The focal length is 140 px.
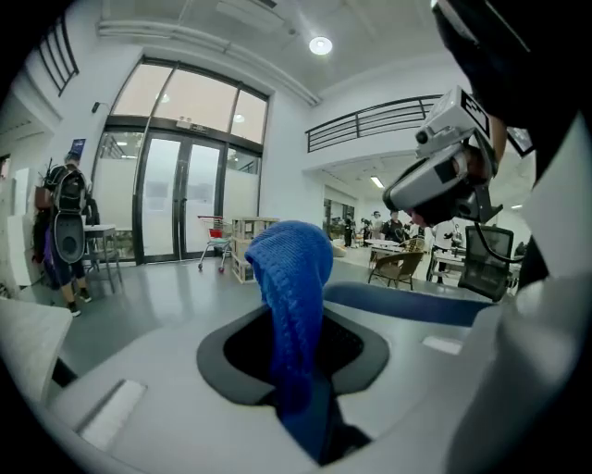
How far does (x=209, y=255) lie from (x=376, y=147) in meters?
4.313

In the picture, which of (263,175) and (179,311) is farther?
(263,175)

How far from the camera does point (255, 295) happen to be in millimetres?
1589

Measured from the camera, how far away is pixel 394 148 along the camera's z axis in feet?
7.199

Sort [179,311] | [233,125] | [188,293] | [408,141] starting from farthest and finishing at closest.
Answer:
[233,125]
[408,141]
[188,293]
[179,311]

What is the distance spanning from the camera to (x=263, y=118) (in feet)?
10.497

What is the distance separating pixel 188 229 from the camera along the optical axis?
2.411m

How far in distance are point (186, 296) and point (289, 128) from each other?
14.683ft

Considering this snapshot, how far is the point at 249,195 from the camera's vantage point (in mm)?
3291

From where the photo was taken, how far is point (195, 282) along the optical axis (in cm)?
164.6

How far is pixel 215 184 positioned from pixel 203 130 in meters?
1.267

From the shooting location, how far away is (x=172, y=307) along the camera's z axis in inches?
42.03

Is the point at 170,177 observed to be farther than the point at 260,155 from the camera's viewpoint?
No

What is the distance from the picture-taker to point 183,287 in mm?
1473

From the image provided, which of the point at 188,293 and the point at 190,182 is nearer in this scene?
the point at 188,293

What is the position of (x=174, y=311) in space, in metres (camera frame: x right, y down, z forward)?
(-1.182, 0.763, 1.026)

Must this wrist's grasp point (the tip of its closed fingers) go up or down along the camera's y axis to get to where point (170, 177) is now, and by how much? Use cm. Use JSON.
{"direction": "up", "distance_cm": 115.9}

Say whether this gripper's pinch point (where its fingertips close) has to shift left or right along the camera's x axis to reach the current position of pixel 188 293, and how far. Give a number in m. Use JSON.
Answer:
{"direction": "left", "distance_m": 1.282}

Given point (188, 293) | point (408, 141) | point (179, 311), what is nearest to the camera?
point (179, 311)

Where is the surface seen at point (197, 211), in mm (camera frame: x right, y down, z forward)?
(-1963, -481, 2508)

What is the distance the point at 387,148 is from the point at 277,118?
2865 mm

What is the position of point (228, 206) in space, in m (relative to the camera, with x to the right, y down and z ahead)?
(-1.477, -0.637, 2.952)

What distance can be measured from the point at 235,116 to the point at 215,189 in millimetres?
1989

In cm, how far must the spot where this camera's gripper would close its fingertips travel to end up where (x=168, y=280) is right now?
237.6

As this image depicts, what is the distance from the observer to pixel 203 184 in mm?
2504

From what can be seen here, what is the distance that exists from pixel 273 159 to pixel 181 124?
2.240 meters

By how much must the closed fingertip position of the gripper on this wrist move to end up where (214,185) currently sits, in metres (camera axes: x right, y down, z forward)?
(-1.711, -1.118, 2.563)
